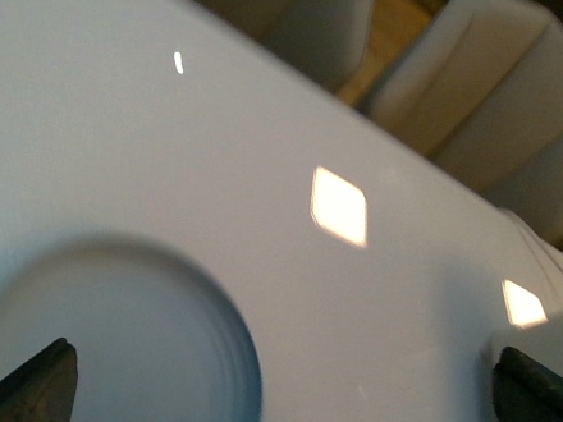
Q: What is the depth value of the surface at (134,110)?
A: 441mm
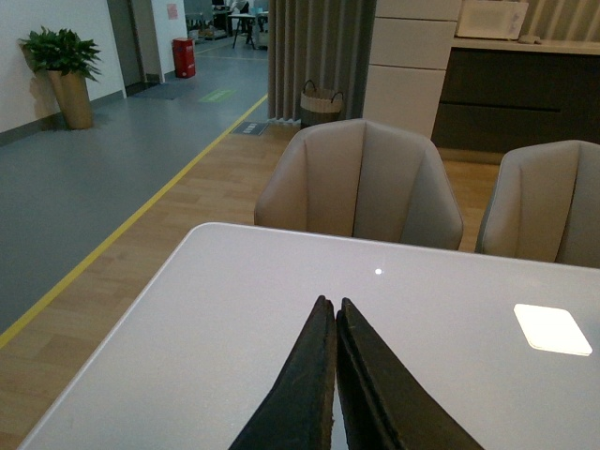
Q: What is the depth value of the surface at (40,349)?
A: 1416mm
